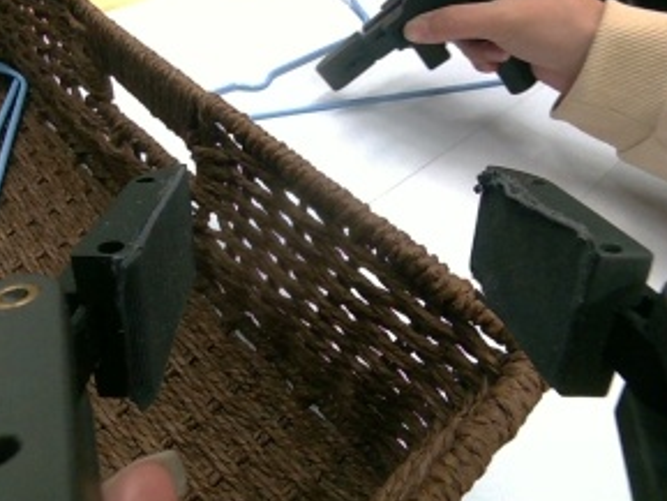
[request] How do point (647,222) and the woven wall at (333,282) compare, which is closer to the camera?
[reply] The woven wall at (333,282).
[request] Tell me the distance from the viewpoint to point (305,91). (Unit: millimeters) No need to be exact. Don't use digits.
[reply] Three hundred ninety-six millimetres.
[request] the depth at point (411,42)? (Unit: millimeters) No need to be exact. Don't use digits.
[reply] Three hundred twenty-seven millimetres.
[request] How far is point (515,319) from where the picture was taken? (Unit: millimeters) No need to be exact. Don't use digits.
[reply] One hundred one millimetres.
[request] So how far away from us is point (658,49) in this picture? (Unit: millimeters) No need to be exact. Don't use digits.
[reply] Three hundred eleven millimetres.
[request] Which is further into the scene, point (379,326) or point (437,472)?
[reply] Point (379,326).
